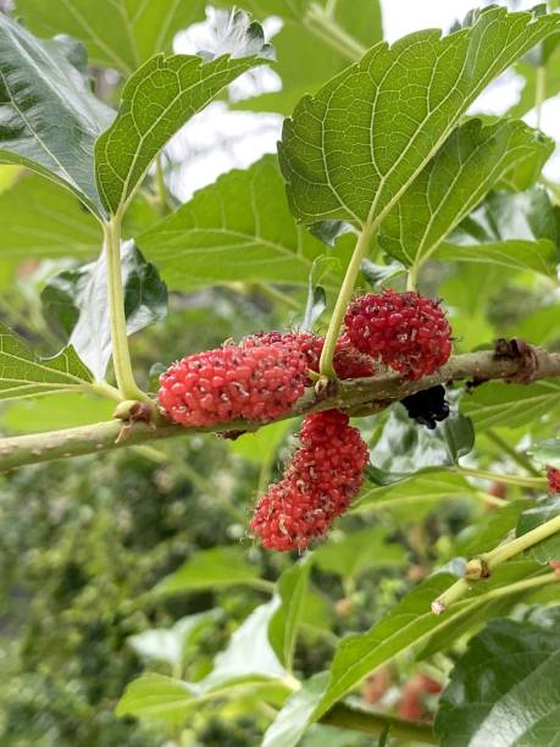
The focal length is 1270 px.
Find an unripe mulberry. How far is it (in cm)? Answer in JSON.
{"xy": [233, 385], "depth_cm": 20.3}
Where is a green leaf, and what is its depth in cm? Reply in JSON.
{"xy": [403, 630], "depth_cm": 25.7}
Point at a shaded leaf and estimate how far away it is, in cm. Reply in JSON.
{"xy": [164, 109], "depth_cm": 21.4}
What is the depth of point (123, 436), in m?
0.196
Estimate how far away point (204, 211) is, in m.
0.317
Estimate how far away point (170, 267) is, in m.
0.333
